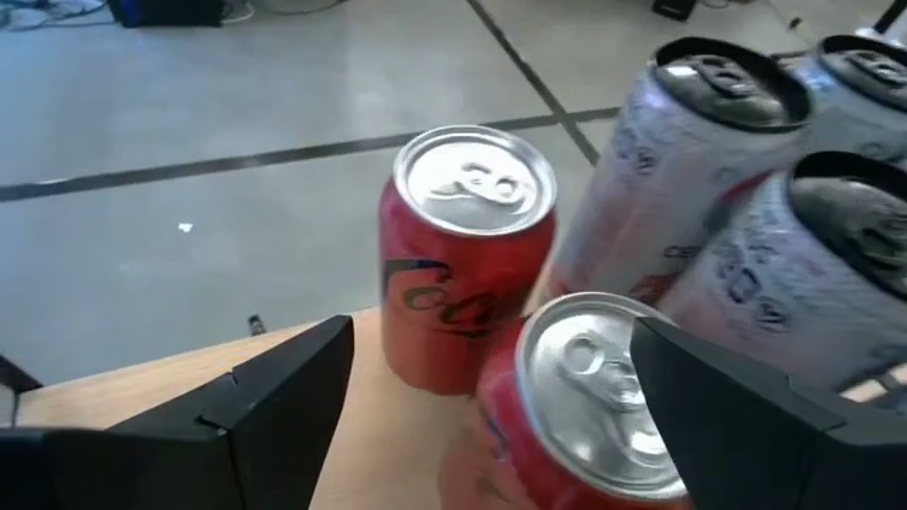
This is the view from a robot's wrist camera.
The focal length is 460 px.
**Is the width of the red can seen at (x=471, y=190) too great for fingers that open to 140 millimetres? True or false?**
false

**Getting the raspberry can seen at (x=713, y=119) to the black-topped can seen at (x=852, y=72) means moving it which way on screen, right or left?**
right

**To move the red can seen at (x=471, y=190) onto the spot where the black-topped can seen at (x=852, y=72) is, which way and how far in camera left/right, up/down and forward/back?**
right: 142 millimetres, up: 47 millimetres, forward: 18 millimetres

